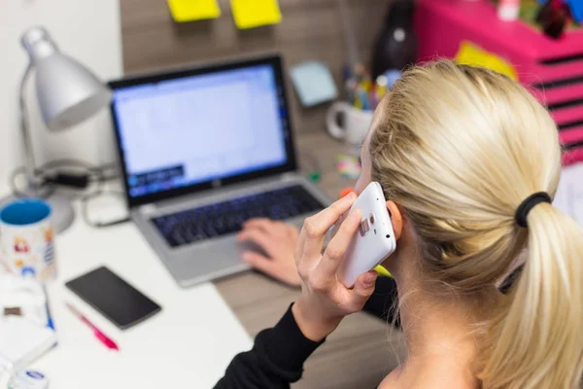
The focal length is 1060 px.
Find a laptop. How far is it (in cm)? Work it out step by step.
Location: (208, 160)
Opposite edges: (206, 65), (210, 279)
Span in the image = √((210 − 206)² + (279 − 65)²) = 214 px
True span ≈ 38.0 cm
Distance from the camera = focal length × true span ÷ span in the image = 1060 × 38.0 ÷ 214 = 188.2 cm
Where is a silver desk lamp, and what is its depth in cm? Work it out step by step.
Location: (56, 107)
Opposite edges: (47, 33), (56, 229)
Span in the image = √((56 − 47)² + (229 − 33)²) = 196 px
True span ≈ 31.1 cm
Distance from the camera = focal length × true span ÷ span in the image = 1060 × 31.1 ÷ 196 = 168.2 cm
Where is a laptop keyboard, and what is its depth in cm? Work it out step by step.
Location: (233, 214)
Opposite edges: (159, 231), (313, 196)
Span in the image = √((313 − 159)² + (231 − 196)²) = 158 px
True span ≈ 27.7 cm
Distance from the camera = focal length × true span ÷ span in the image = 1060 × 27.7 ÷ 158 = 185.8 cm
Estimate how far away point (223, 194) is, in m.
1.925
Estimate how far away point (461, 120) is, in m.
1.274
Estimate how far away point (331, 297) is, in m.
1.427
